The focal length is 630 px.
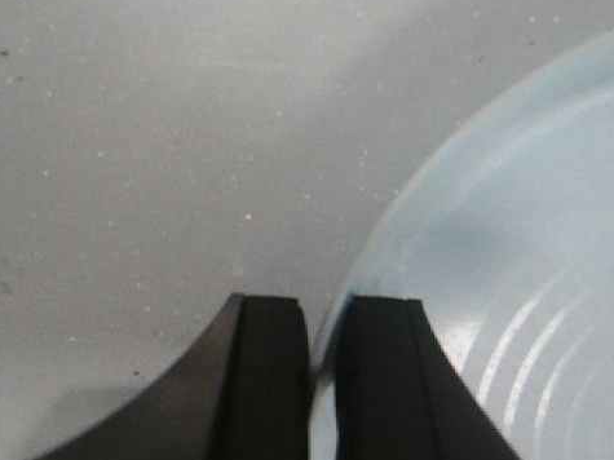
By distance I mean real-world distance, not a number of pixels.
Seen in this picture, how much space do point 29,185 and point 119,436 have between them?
6.3cm

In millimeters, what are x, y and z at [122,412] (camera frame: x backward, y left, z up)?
(-76, 21, -21)

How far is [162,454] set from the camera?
6.8 cm

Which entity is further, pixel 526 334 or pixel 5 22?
pixel 526 334

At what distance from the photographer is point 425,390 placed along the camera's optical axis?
0.283 feet

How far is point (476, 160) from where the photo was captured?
0.124 metres

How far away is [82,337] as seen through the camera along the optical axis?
12.3cm

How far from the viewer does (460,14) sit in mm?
116

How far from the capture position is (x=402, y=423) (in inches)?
3.14

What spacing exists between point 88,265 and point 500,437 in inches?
3.13

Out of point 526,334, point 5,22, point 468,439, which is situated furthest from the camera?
point 526,334

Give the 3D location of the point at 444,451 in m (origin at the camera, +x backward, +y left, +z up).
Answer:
(-0.075, -0.016, -0.026)

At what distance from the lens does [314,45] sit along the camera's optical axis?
0.115m

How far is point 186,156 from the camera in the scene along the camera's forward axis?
11.8 cm

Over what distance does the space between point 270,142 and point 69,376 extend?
59mm

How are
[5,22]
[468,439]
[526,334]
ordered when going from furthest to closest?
[526,334]
[5,22]
[468,439]

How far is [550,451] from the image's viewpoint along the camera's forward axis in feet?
0.453

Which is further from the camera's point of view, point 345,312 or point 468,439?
point 345,312

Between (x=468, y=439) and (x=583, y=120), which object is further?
(x=583, y=120)

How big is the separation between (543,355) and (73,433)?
0.315ft

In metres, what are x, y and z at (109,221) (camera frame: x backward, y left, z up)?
(-0.119, 0.037, 0.002)

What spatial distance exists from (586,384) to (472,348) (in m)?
0.026
